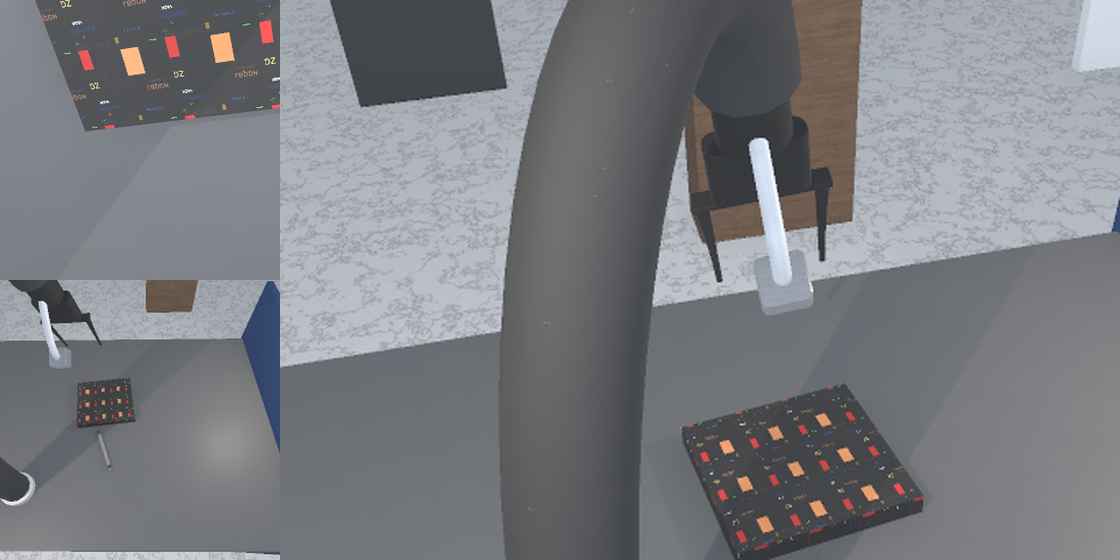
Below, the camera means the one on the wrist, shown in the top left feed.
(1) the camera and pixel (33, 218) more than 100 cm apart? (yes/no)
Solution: No
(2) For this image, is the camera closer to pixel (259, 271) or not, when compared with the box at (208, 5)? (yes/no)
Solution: No
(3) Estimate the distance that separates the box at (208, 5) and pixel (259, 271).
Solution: 23.9 cm
